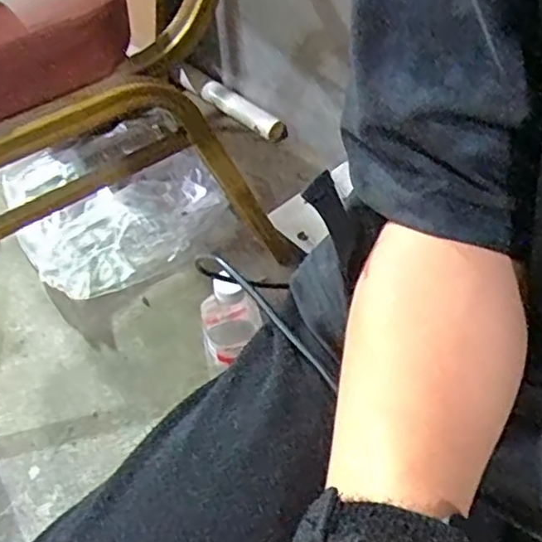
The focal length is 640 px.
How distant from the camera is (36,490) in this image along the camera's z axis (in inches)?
29.14

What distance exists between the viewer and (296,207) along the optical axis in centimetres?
100.7

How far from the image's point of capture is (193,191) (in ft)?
3.482

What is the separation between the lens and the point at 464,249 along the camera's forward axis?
0.303m

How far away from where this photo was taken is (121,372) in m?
0.859

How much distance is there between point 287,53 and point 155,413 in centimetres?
66.1

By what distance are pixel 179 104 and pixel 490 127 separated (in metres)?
0.437

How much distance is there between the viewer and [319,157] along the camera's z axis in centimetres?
115.3

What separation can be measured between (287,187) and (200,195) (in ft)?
0.537

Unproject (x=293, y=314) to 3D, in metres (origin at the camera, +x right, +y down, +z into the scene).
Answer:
(0.012, 0.024, 0.351)

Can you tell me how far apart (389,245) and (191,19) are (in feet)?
1.313

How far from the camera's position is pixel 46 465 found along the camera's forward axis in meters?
0.764

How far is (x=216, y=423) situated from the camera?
276 mm

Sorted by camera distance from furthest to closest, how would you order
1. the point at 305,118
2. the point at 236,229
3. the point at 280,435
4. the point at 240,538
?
1. the point at 305,118
2. the point at 236,229
3. the point at 280,435
4. the point at 240,538

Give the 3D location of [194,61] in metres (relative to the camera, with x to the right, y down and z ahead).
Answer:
(-0.138, -0.375, 1.160)

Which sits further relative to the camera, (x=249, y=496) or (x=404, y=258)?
(x=404, y=258)

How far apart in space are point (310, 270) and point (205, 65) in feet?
2.953

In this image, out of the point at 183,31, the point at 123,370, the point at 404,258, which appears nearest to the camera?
the point at 404,258

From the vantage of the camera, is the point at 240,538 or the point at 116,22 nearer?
the point at 240,538

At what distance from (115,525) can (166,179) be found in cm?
87.8

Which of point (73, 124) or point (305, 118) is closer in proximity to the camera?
point (73, 124)

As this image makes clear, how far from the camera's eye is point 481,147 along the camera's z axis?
0.953 feet

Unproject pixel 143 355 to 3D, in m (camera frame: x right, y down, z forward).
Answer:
(-0.177, 0.118, 0.876)
